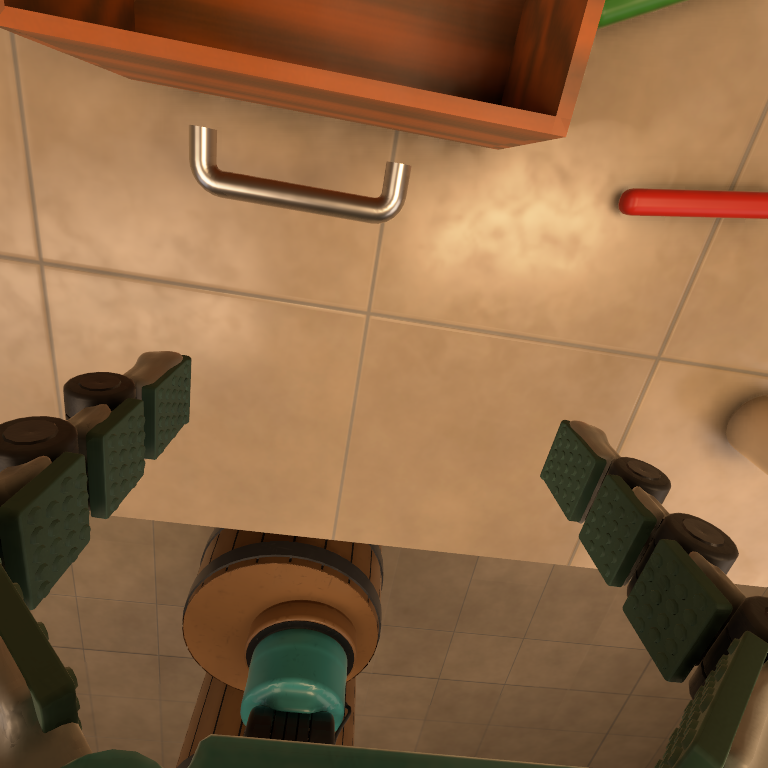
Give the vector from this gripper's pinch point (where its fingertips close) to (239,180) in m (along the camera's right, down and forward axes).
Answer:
(-0.087, -0.137, 0.139)

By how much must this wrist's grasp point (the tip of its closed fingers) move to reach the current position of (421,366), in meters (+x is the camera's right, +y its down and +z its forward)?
(0.040, -0.029, 0.326)

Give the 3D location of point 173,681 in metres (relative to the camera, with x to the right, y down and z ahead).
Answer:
(-0.910, 1.286, 2.021)

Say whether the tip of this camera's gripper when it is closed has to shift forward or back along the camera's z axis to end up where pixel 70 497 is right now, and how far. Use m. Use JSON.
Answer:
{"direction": "back", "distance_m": 0.063}

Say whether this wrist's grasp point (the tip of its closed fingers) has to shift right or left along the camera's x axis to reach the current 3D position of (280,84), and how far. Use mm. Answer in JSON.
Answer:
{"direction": "left", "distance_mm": 51}

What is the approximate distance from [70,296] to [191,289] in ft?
0.371

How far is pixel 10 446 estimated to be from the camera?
85 millimetres

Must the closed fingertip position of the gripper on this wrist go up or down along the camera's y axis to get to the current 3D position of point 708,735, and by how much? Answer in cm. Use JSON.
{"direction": "down", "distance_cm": 3.6}

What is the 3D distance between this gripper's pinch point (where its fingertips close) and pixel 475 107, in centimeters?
17.9

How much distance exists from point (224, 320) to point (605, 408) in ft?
1.324

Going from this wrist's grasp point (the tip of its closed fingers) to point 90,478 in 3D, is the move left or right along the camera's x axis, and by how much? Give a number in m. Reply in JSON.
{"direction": "left", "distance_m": 0.060}

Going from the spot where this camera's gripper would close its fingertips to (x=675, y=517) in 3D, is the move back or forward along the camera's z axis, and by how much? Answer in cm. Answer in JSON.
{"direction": "back", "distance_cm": 4.1}

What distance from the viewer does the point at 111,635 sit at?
189.6 centimetres

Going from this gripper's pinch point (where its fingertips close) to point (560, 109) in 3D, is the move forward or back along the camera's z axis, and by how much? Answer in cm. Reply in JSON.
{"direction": "forward", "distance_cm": 8.7}

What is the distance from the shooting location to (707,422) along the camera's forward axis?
20.12 inches

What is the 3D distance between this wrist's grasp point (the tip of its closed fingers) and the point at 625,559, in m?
0.077

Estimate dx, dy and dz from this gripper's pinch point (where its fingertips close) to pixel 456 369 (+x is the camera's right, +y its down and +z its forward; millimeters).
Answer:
(76, -26, 328)

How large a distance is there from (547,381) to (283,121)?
34.5 cm

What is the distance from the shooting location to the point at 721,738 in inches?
2.45

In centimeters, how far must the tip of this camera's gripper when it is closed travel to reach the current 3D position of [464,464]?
39.5
